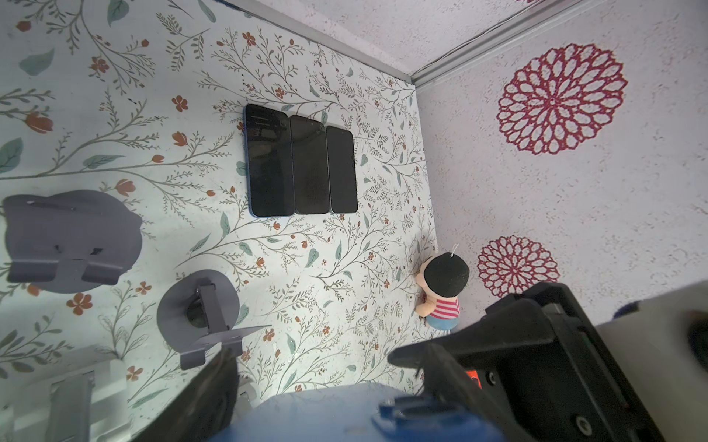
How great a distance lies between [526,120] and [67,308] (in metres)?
0.835

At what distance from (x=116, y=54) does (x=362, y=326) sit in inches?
19.45

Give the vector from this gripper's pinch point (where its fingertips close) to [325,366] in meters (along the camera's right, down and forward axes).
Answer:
(-0.012, 0.173, 0.307)

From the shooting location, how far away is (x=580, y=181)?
1.758ft

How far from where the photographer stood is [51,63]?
221 mm

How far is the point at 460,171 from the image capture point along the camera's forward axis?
701 millimetres

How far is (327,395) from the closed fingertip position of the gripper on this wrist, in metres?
0.012

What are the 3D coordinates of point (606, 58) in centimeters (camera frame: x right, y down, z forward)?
(53.6, -29.4, 48.6)

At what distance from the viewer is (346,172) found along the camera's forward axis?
18.17 inches

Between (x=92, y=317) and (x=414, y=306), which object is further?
(x=414, y=306)

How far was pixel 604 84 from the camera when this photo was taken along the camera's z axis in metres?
0.491

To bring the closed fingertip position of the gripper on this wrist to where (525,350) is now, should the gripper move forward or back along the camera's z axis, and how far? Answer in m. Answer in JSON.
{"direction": "forward", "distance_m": 0.039}

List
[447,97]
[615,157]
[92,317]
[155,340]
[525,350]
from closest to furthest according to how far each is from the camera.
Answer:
1. [525,350]
2. [92,317]
3. [155,340]
4. [615,157]
5. [447,97]

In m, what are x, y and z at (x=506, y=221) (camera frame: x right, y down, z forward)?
(0.448, 0.006, 0.640)

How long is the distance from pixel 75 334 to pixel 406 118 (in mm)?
686

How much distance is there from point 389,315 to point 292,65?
483 millimetres

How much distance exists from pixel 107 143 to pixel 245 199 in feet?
0.474

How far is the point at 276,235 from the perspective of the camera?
1.181 ft

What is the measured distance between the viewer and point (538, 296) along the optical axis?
0.145 m

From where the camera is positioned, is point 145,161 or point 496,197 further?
point 496,197

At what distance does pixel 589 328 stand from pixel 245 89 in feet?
1.321

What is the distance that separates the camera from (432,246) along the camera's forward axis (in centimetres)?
68.3

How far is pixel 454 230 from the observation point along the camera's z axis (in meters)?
0.732

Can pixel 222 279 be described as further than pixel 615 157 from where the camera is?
No

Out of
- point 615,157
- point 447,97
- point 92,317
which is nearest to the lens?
point 92,317

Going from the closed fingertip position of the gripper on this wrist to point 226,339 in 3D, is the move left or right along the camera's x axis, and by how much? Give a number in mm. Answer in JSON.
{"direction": "left", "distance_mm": 105}

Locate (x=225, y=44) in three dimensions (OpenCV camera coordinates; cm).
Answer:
(-14.4, -22.0, 33.3)
